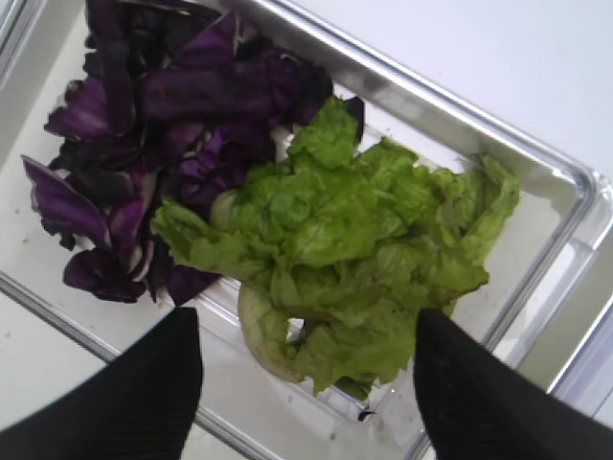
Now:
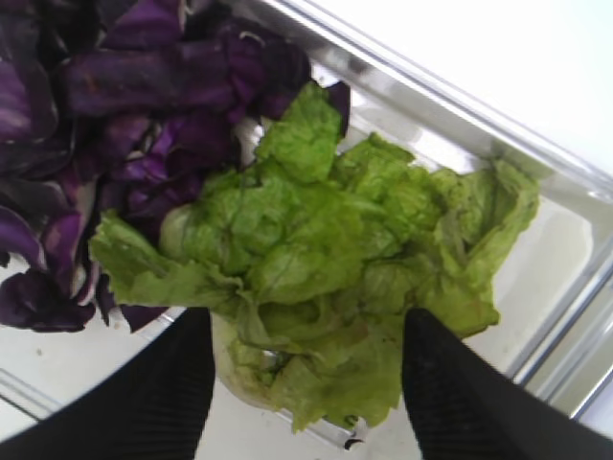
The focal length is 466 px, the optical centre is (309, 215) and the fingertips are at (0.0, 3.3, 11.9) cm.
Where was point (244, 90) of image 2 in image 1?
[282, 100]
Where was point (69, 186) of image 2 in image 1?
[137, 175]
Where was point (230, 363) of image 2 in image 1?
[260, 336]
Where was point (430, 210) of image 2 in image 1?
[431, 202]
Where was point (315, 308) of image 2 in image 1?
[336, 277]
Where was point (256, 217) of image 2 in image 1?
[290, 197]
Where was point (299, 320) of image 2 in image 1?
[323, 287]
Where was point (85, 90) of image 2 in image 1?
[157, 98]
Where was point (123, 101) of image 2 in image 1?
[185, 107]
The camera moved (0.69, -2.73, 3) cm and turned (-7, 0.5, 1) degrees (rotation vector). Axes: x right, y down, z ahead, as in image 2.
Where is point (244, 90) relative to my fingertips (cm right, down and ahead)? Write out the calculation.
In image 1: (282, 100)
Lens distortion: small
Without the rotation = (282, 100) rotated by (7, -0.5, -1) degrees = (274, 38)
Disparity in y = 38 - 90 = -52 px
Pixels from centre = 38 - 215 = -177 px
Depth = (focal length * move down - pixels from centre * move ahead) / disparity = (466 * (-2.73) - (-177) * 3) / (-52) = (-1272.18 - (-531)) / (-52) = -741.18 / (-52) = 14.3 cm
Right of the camera = (x - centre x) * depth / focal length = (244 - 309) * 14.3 / 466 = -2.0 cm
Down from the camera = (y - centre y) * depth / focal length = (90 - 215) * 14.3 / 466 = -3.8 cm
Offset = (right, down, depth) - fingertips = (-2.0, -3.8, 14.3) - (0.0, 3.3, 11.9) = (-2.0, -7.1, 2.4) cm
Is that point where the fingertips would close? no
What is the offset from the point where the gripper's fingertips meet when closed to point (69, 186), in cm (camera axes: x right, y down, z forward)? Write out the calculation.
In image 1: (137, 175)
Lens distortion: small
Without the rotation = (137, 175) rotated by (7, -0.5, -1) degrees = (128, 120)
Disparity in y = 120 - 186 = -66 px
Pixels from centre = 120 - 215 = -95 px
Depth = (focal length * move down - pixels from centre * move ahead) / disparity = (466 * (-2.73) - (-95) * 3) / (-66) = (-1272.18 - (-285)) / (-66) = -987.18 / (-66) = 15.0 cm
Right of the camera = (x - centre x) * depth / focal length = (69 - 309) * 15.0 / 466 = -7.7 cm
Down from the camera = (y - centre y) * depth / focal length = (186 - 215) * 15.0 / 466 = -0.9 cm
Offset = (right, down, depth) - fingertips = (-7.7, -0.9, 15.0) - (0.0, 3.3, 11.9) = (-7.7, -4.2, 3.1) cm
Is that point where the fingertips would close? no
